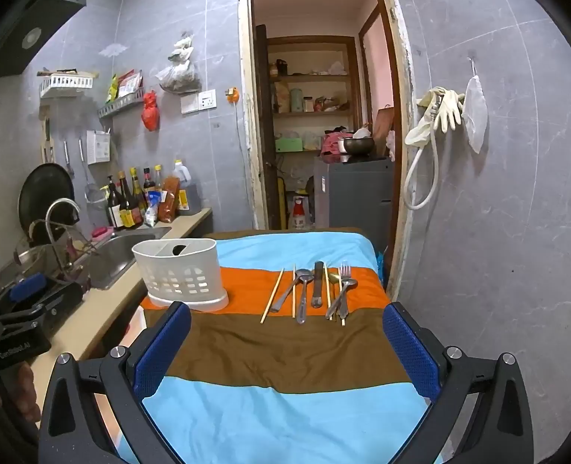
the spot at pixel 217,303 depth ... 41 cm
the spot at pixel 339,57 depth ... 178 cm
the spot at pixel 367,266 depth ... 53 cm
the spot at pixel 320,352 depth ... 31 cm
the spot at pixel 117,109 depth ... 74 cm
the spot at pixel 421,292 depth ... 105 cm
